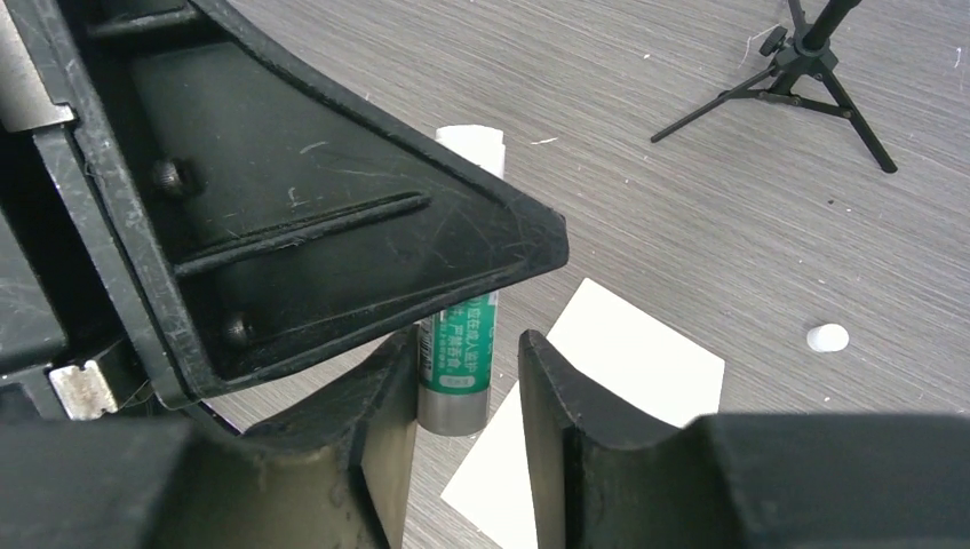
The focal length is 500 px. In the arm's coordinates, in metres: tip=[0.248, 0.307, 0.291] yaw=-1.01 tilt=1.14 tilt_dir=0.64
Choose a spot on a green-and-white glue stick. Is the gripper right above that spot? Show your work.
Green-and-white glue stick: pixel (459, 328)
Spot straight below the gripper: (469, 340)
Offset right in the picture: about 0.005 m (as if seen from straight overhead; perspective puts the point's pixel left of the landing spot)
Offset up in the picture: about -0.002 m
Picture right, in the arm's axes = (cos(yaw), sin(yaw)) = (cos(-1.01), sin(-1.01)) = (0.532, -0.847)
Picture up, in the arm's axes = (-sin(yaw), cos(yaw)) = (0.847, 0.532)
Move = offset right * picture right + offset up * picture up = 0.005 * (0.532, -0.847) + (-0.002) * (0.847, 0.532) = (0.001, -0.005) m
Goal = tip + move = (0.248, 0.307) + (0.001, -0.005) = (0.249, 0.302) m
Length of the move = sqrt(0.001^2 + (-0.005)^2) = 0.005 m
Lined up (within 0.02 m)? 0.005 < 0.02, so yes
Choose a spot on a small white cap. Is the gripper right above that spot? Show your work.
Small white cap: pixel (826, 336)
Spot straight below the gripper: (469, 340)
Offset right in the picture: about 0.220 m
Offset up in the picture: about 0.032 m
Picture right, in the arm's axes = (cos(yaw), sin(yaw)) = (cos(-1.01), sin(-1.01)) = (0.532, -0.847)
Picture up, in the arm's axes = (-sin(yaw), cos(yaw)) = (0.847, 0.532)
Move = offset right * picture right + offset up * picture up = 0.220 * (0.532, -0.847) + 0.032 * (0.847, 0.532) = (0.144, -0.169) m
Goal = tip + move = (0.248, 0.307) + (0.144, -0.169) = (0.392, 0.138) m
Length of the move = sqrt(0.144^2 + (-0.169)^2) = 0.222 m
Lined up (within 0.02 m)? 0.222 >= 0.02, so no
